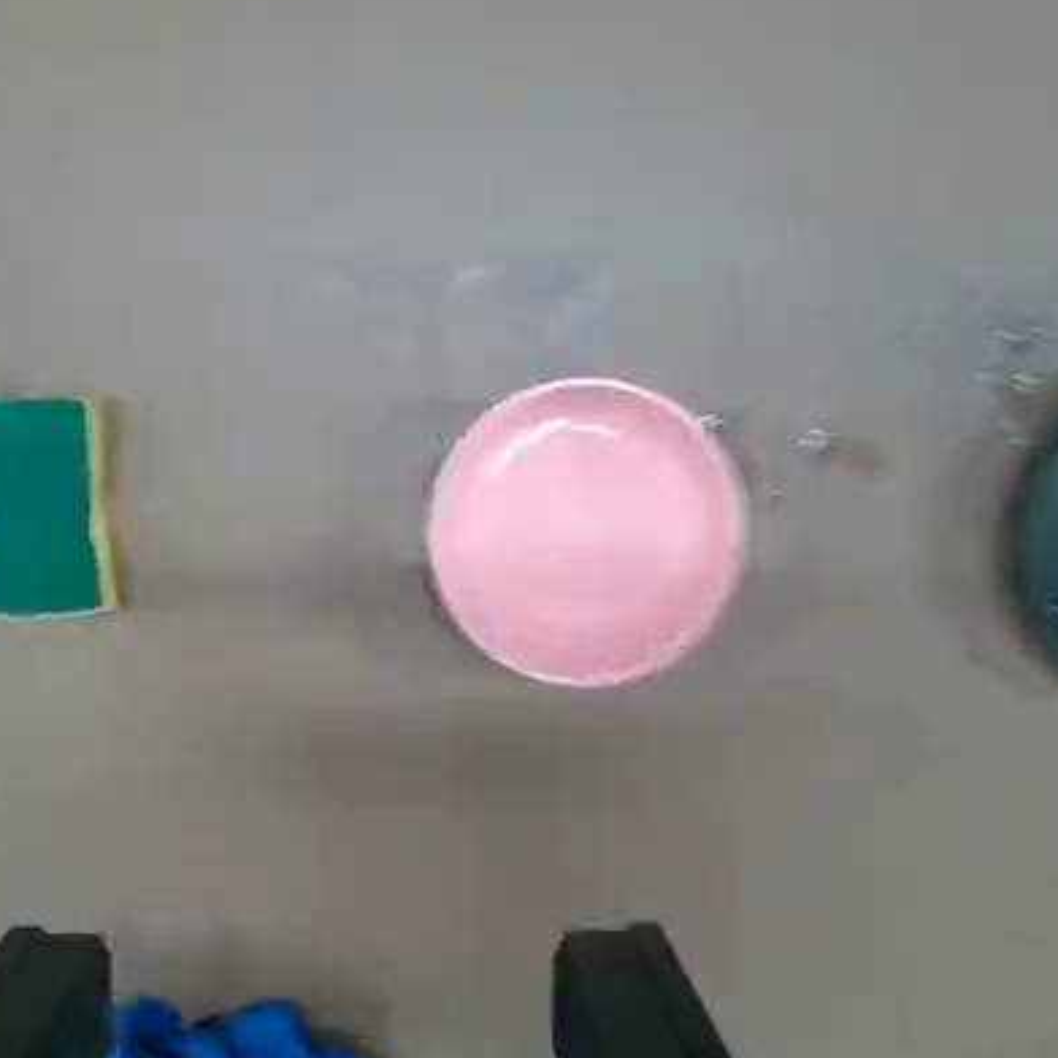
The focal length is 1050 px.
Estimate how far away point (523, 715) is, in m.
0.53
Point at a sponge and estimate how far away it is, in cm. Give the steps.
Position in the image: (33, 507)
Edge pixels: (24, 398), (39, 614)
Span in pixels = √((39 - 24)² + (614 - 398)²) = 217 px
Actual span ≈ 10.1 cm
Depth = focal length × actual span / span in pixels = 1050 × 10.1 / 217 = 48.9 cm
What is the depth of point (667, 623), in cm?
48.3
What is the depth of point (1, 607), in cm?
49.3
